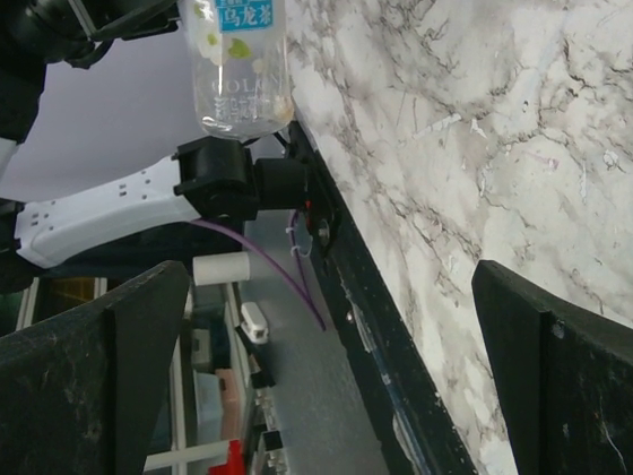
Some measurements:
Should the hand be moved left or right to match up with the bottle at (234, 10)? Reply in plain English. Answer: The bottle at (234, 10) is positioned to the gripper's left.
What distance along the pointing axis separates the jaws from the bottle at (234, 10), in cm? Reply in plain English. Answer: The forward distance from the fingertips along the approach axis to the bottle at (234, 10) is 17.8cm.
